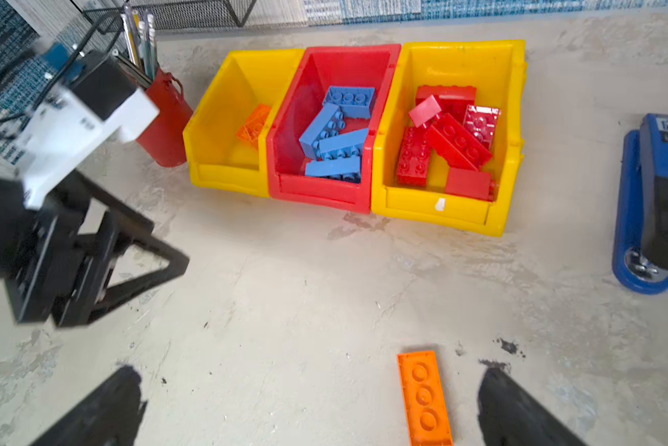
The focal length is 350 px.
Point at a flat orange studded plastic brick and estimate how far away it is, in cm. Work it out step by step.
Location: (425, 398)
Edge pixels: (404, 404), (444, 398)
Size in pixels = √((444 - 404)² + (404 - 398)²) = 40 px
Real size ≈ 3.2 cm
Distance = focal length · real size / size in pixels = 350 · 3.2 / 40 = 28.0 cm
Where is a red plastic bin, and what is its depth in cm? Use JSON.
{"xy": [319, 195], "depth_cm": 37.7}
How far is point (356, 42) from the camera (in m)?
0.527
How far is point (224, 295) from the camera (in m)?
0.391
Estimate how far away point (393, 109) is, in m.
0.344
